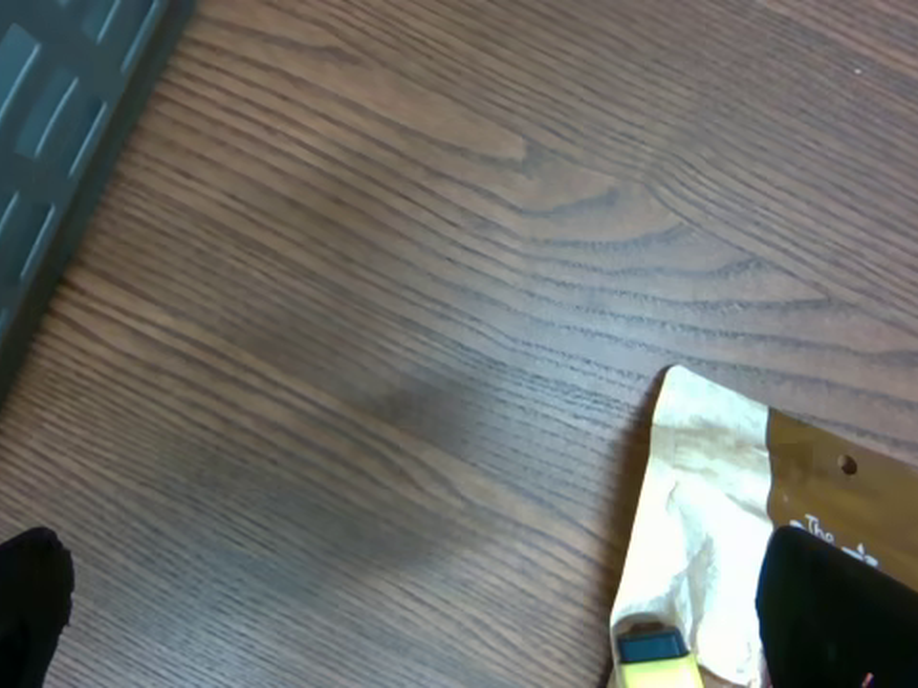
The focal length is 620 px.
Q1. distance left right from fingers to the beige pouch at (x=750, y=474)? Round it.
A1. The lateral move that lines the hand up with the beige pouch at (x=750, y=474) is 13 centimeters to the right.

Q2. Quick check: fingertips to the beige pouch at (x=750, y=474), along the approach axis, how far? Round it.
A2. The beige pouch at (x=750, y=474) lies ahead of the gripper tips, along the gripper axis, by 11 centimeters.

